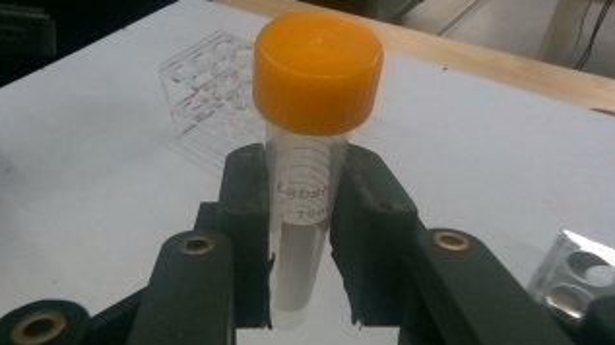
the orange cap, width 20 millimeters
how far away is the orange cap from the camera in this shot 67 millimeters
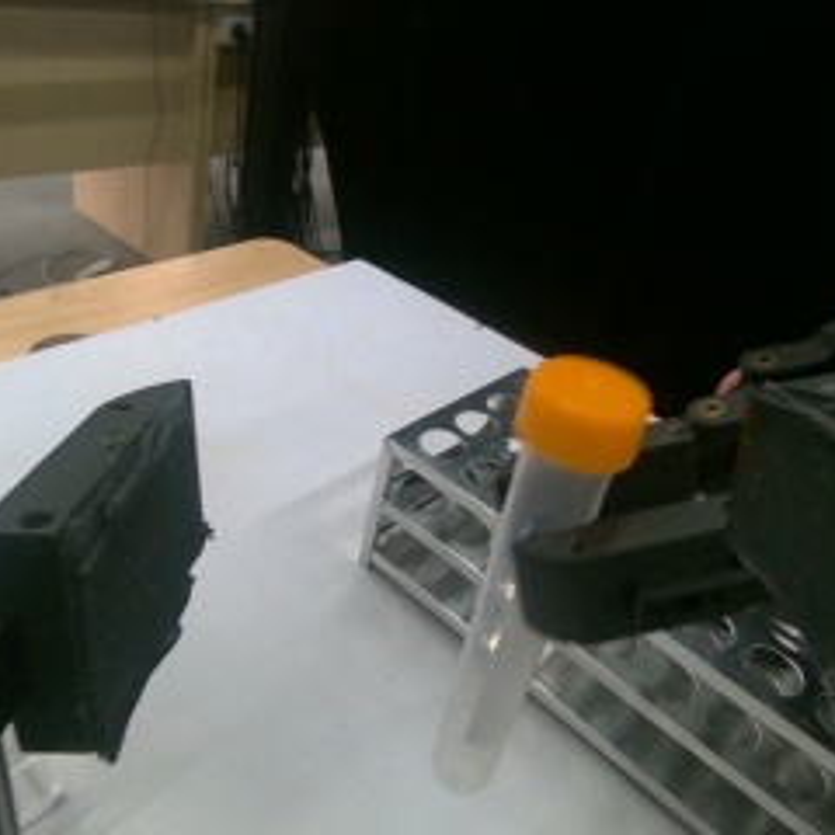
how far away is the orange cap @ x=586, y=401 from the camera in this shot 122 millimeters
